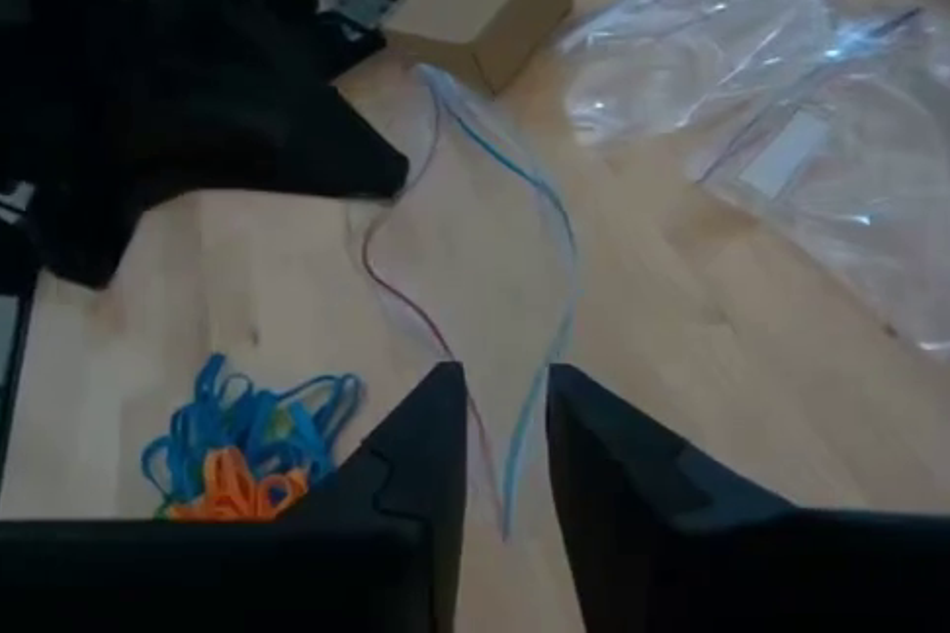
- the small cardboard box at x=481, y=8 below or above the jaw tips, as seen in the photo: above
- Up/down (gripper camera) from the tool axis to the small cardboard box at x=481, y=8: up
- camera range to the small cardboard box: 44.7 centimetres
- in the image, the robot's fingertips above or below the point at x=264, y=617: above
